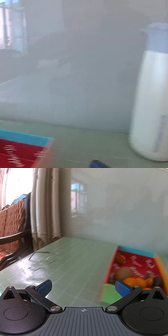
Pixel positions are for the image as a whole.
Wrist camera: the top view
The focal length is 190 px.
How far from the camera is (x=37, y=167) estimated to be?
0.798 feet

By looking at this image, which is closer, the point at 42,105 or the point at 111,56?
the point at 111,56

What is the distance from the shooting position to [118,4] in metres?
0.43

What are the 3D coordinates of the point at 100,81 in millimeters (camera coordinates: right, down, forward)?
(40, -7, 479)

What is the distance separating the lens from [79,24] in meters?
0.46

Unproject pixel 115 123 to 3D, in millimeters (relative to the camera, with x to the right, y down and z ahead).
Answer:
(85, 97, 489)

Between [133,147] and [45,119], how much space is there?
263 millimetres

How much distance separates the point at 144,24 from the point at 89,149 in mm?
313

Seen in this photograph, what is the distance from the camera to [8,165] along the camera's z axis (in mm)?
309

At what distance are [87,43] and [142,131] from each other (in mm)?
238

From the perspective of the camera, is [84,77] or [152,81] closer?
[152,81]

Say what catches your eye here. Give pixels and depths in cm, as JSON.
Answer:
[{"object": "box", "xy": [11, 140], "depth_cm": 33.4}]

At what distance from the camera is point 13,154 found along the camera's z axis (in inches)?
13.30

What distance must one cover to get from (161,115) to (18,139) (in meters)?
0.27

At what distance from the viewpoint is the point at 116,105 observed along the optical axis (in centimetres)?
48.2

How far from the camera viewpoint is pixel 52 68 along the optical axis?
49.6 centimetres

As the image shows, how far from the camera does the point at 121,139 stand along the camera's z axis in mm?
442

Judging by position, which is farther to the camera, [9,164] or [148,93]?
[148,93]
